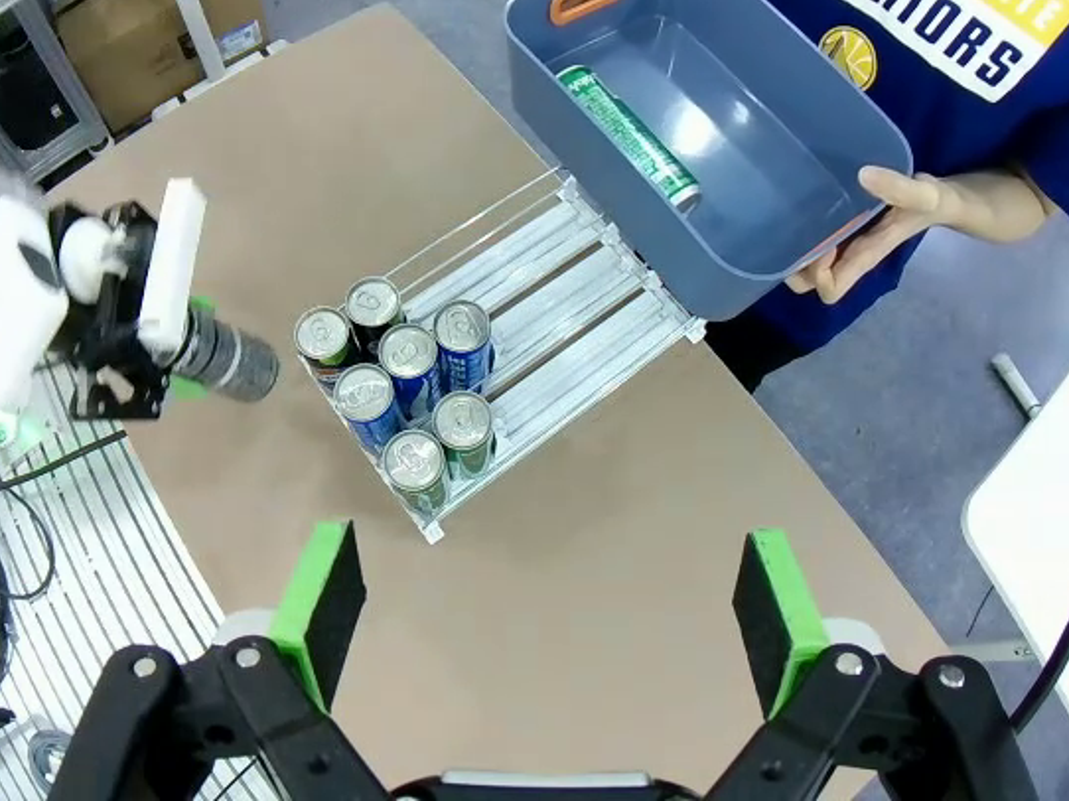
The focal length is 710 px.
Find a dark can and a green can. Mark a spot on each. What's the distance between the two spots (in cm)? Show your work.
Dark can: at (409, 348), depth: about 61.0 cm
Green can: at (462, 417), depth: about 59.2 cm
Gap in the image plane: about 7.5 cm
Depth gap = 61.0 - 59.2 = 1.8 cm
Total distance = sqrt(gap in the image plane^2 + depth gap^2) = sqrt(7.5^2 + 1.8^2) = 7.7 cm
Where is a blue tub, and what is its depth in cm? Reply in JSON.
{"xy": [768, 125], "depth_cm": 55.3}
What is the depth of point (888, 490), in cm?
169.1
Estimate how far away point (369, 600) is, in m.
0.66
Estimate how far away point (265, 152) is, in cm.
85.1
